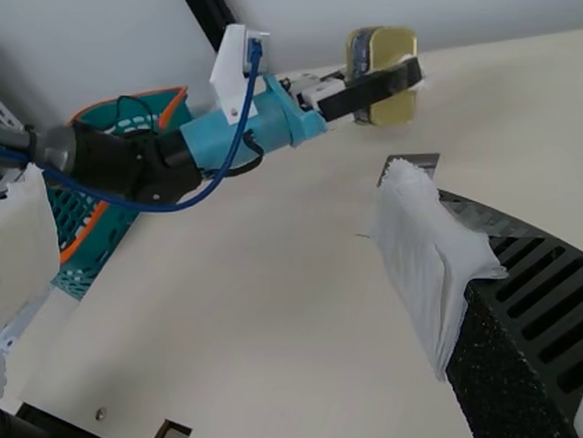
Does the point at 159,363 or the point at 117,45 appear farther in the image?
the point at 117,45

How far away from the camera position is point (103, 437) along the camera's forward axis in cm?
55.2

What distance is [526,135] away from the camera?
0.586 metres

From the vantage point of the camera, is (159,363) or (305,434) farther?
(159,363)

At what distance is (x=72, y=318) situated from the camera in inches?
27.40

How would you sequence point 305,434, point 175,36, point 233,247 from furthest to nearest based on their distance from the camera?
point 175,36
point 233,247
point 305,434

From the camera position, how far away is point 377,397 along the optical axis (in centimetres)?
46.9

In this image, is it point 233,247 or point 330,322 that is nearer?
point 330,322

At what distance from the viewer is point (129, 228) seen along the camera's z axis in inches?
30.82

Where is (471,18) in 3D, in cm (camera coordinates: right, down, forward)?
(23.9, -26.7, 73.4)

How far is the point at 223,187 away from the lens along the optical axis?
2.452ft

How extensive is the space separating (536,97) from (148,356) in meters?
0.515

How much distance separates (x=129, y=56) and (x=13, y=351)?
610mm

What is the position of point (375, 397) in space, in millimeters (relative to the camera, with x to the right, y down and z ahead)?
(71, 150, 470)

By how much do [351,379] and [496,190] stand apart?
0.777 feet

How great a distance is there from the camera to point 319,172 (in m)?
0.685

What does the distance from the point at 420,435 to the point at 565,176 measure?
0.921ft

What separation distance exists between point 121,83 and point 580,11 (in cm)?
86.1

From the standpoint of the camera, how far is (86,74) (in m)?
1.167

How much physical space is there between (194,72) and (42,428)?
2.286 ft

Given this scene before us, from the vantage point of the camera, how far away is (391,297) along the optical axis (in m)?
0.528

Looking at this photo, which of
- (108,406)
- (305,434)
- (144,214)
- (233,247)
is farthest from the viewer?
(144,214)

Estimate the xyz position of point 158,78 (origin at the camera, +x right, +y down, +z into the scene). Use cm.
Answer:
(-27.1, -28.6, 108.2)
